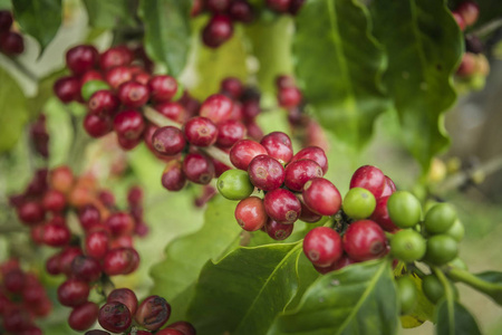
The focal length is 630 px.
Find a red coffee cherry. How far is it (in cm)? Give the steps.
Pixel: (365, 240)
Endpoints: (343, 238), (386, 243)
Size in pixels = sqrt((386 - 343)**2 + (243 - 238)**2) = 43 px
Physical size ~ 1.3 cm
Distance = focal length * physical size / size in pixels = 630 * 1.3 / 43 = 19.0 cm
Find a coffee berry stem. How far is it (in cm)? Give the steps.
Pixel: (175, 124)
Endpoints: (143, 108), (232, 164)
Size in pixels = sqrt((232 - 143)**2 + (164 - 108)**2) = 105 px
Physical size ~ 4.1 cm
Distance = focal length * physical size / size in pixels = 630 * 4.1 / 105 = 24.6 cm
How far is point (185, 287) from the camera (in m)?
0.246
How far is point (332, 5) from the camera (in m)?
0.270
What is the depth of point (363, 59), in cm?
26.8
